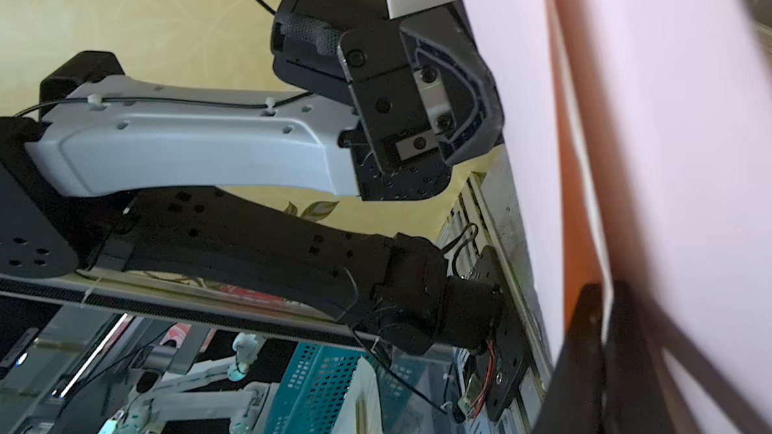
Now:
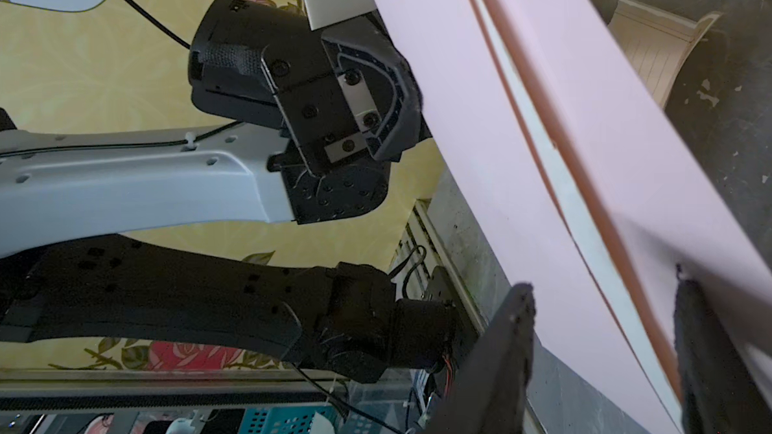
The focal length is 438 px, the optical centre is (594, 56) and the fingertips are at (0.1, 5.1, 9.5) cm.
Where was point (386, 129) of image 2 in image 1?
[461, 137]
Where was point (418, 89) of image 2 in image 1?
[501, 110]
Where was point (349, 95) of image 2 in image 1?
[424, 92]
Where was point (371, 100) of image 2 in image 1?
[447, 101]
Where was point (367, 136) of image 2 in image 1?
[440, 139]
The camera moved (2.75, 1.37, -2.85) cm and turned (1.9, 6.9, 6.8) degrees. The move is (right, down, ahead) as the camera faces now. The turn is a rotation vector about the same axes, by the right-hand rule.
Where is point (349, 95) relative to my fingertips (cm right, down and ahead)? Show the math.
Same point in image 1: (424, 92)
Lens distortion: small
Corrected for the turn = (424, 92) rotated by (-1.9, -6.9, -6.8) degrees = (366, 133)
Parallax in y = 133 − 95 = 38 px
Pixels from centre = 133 − 56 = 77 px
Depth = (focal length × move down − pixels from centre × move ahead) / parallax = (438 × 1.37 − 77 × (-2.85)) / 38 = (600.06 − (-219.45)) / 38 = 819.51 / 38 = 21.6 cm
Right of the camera = (x − centre x) × depth / focal length = (349 − 594) × 21.6 / 438 = -12.1 cm
Down from the camera = (y − centre y) × depth / focal length = (95 − 56) × 21.6 / 438 = 1.9 cm
From the fingertips = (right, down, depth) − fingertips = (-12.1, 1.9, 21.6) − (0.1, 5.1, 9.5) = (-12.2, -3.2, 12.1) cm
If I closed now, would that point be between the fingertips? no
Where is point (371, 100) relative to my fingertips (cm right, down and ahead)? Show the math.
Same point in image 1: (447, 101)
Lens distortion: small
Corrected for the turn = (447, 101) rotated by (-1.9, -6.9, -6.8) degrees = (393, 140)
Parallax in y = 140 − 100 = 40 px
Pixels from centre = 140 − 56 = 84 px
Depth = (focal length × move down − pixels from centre × move ahead) / parallax = (438 × 1.37 − 84 × (-2.85)) / 40 = (600.06 − (-239.4)) / 40 = 839.46 / 40 = 21.0 cm
Right of the camera = (x − centre x) × depth / focal length = (371 − 594) × 21.0 / 438 = -10.7 cm
Down from the camera = (y − centre y) × depth / focal length = (100 − 56) × 21.0 / 438 = 2.1 cm
From the fingertips = (right, down, depth) − fingertips = (-10.7, 2.1, 21.0) − (0.1, 5.1, 9.5) = (-10.8, -3.0, 11.5) cm
If I closed now, would that point be between the fingertips? no
